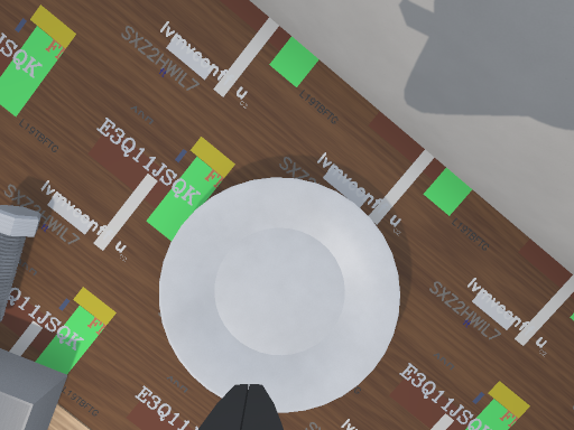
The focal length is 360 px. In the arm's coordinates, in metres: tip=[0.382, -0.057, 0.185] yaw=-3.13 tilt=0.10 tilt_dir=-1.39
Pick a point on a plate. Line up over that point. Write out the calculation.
Plate: at (279, 292)
Going straight down, the gripper lands at: (272, 276)
Offset right in the picture ≈ 0.006 m
Offset up in the picture ≈ -0.015 m
Picture right, in the arm's axes = (cos(yaw), sin(yaw)) = (cos(-3.13), sin(-3.13)) = (-1.000, -0.012)
Picture up, in the arm's axes = (-sin(yaw), cos(yaw)) = (0.012, -1.000)
Move = offset right × picture right + offset up × picture up = 0.006 × (-1.000, -0.012) + (-0.015) × (0.012, -1.000) = (-0.006, 0.015) m
Target = tip + move = (0.382, -0.057) + (-0.006, 0.015) = (0.376, -0.042) m
Length of the move = √((-0.006)² + 0.015²) = 0.016 m
Lined up before the move (within 0.02 m)? 0.016 < 0.02, so yes
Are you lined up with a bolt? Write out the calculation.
Bolt: at (12, 244)
Going straight down, the gripper lands at: (272, 276)
Offset right in the picture ≈ -0.221 m
Offset up in the picture ≈ 0.032 m
Picture right, in the arm's axes = (cos(yaw), sin(yaw)) = (cos(-3.13), sin(-3.13)) = (-1.000, -0.012)
Picture up, in the arm's axes = (-sin(yaw), cos(yaw)) = (0.012, -1.000)
Move = offset right × picture right + offset up × picture up = -0.221 × (-1.000, -0.012) + 0.032 × (0.012, -1.000) = (0.221, -0.029) m
Target = tip + move = (0.382, -0.057) + (0.221, -0.029) = (0.603, -0.086) m
Length of the move = √(0.221² + (-0.029)²) = 0.223 m
Lined up (within 0.02 m)? 0.223 ≥ 0.02, so no
